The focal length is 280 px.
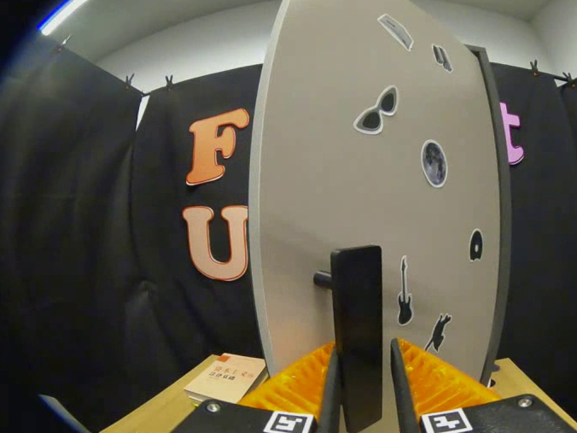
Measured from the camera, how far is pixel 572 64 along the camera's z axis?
666 millimetres

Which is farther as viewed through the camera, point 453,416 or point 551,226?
point 551,226

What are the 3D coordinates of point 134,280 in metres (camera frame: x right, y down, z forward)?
(-0.617, 0.262, 0.941)

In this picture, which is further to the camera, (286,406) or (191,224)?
(191,224)

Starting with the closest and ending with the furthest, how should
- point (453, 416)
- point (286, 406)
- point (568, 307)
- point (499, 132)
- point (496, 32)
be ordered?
1. point (453, 416)
2. point (286, 406)
3. point (499, 132)
4. point (568, 307)
5. point (496, 32)

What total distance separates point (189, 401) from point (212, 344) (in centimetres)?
33.8

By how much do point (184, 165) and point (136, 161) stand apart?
0.883ft

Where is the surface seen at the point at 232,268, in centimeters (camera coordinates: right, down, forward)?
(-19.3, 19.3, 91.1)

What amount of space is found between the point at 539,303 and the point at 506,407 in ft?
3.78

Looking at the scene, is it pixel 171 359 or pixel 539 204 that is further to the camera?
pixel 171 359

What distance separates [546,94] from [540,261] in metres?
0.85

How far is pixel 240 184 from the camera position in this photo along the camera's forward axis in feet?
2.97

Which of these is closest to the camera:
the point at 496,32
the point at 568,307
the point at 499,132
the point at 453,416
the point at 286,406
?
the point at 453,416

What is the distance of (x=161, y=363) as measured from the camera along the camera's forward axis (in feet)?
2.92

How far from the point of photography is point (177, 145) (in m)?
1.00

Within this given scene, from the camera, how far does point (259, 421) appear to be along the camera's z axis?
0.213ft

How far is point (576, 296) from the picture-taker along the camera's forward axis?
63.3 cm

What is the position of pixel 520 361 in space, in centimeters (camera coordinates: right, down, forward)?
(89.5, 71.1, 70.2)

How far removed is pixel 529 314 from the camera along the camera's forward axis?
720 millimetres

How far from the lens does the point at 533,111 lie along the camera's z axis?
734mm

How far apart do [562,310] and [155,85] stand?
85.54 inches

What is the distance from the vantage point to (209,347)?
0.95 meters

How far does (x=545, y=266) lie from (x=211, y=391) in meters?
1.22
